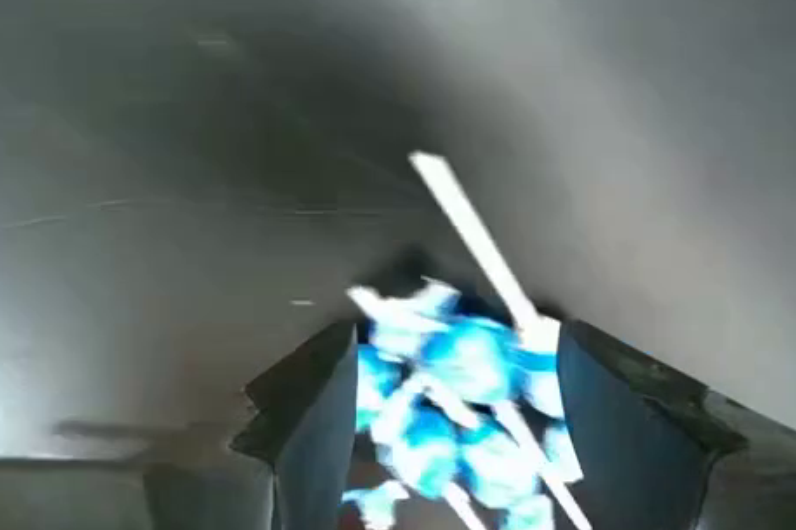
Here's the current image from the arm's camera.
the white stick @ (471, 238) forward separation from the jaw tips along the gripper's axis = 3.0 cm.
